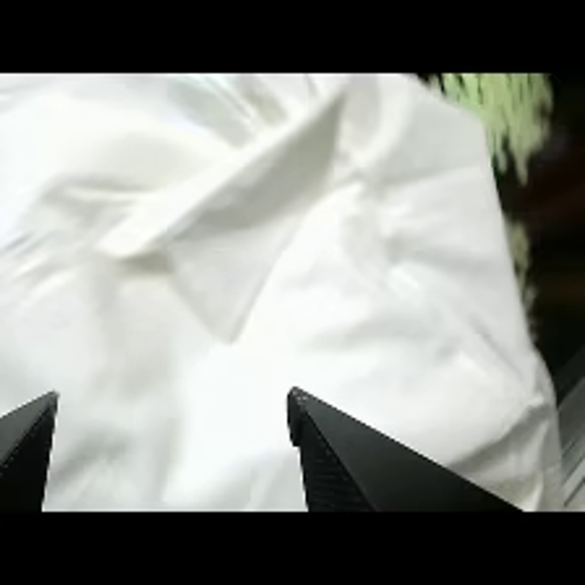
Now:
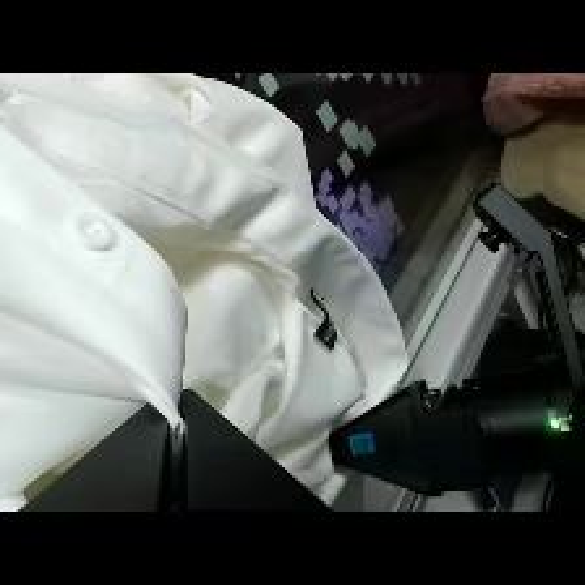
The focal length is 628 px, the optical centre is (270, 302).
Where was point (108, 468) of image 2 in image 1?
on the gripper
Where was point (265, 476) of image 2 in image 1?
on the gripper
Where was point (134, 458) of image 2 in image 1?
on the gripper
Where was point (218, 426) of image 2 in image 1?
on the gripper
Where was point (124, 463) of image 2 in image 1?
on the gripper
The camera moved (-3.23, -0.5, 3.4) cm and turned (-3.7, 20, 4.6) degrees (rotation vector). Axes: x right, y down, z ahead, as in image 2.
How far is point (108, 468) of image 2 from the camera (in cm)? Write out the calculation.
Match in image 1: it moves with the camera, so can't triangulate
Depth ≈ 11.3 cm
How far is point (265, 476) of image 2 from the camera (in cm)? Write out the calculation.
Match in image 1: it moves with the camera, so can't triangulate
Depth ≈ 11.1 cm
